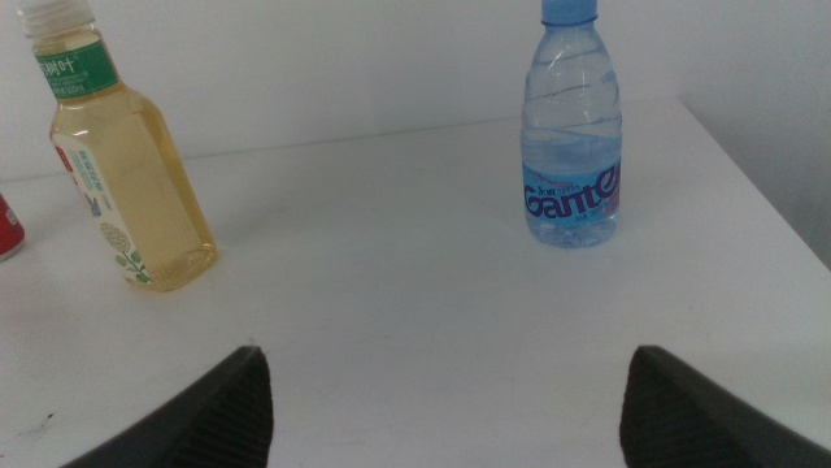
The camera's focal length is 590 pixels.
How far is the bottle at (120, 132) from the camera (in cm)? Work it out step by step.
True span ≈ 6.9 cm
Endpoints: (62, 162), (158, 113)
Apparent span = √((158 - 62)² + (162 - 113)²) = 108 px
Depth = focal length × true span / apparent span = 590 × 6.9 / 108 = 37.7 cm
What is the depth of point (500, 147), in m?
0.569
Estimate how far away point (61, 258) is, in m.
0.508
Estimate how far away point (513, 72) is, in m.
0.591
